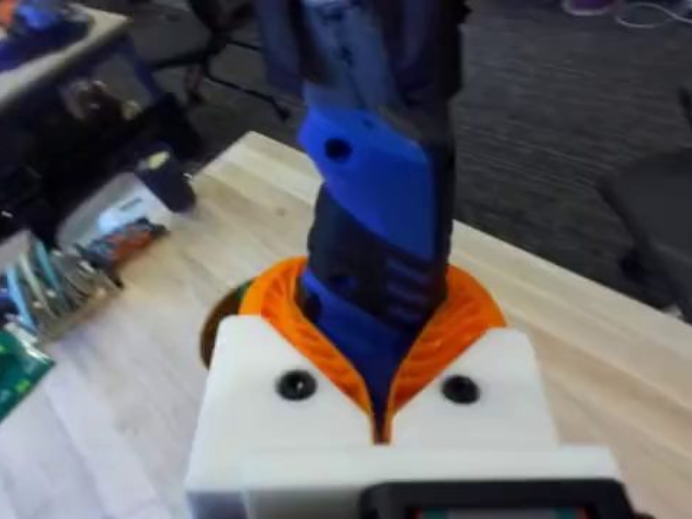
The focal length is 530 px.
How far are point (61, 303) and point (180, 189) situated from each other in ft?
0.859

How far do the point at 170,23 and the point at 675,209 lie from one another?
3020 millimetres

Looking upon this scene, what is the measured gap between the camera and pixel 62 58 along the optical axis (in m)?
2.079

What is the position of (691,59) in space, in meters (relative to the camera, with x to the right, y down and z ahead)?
(1.488, -0.862, 2.190)

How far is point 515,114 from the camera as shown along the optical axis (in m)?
2.290

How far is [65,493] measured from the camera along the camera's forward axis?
637 millimetres

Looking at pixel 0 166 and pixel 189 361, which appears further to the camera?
pixel 0 166

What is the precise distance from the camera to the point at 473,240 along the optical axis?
2.319 feet

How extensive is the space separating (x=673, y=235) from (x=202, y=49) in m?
2.523

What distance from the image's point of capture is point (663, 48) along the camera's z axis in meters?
2.299

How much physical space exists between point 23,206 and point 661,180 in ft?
8.551

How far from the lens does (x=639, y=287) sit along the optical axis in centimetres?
156.0

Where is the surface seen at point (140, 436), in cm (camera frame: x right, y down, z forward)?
(-25.0, 21.6, 66.0)

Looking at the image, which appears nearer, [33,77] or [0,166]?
[33,77]

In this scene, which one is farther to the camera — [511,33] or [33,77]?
[511,33]

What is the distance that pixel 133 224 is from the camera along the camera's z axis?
3.051 ft

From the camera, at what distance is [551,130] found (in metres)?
2.149
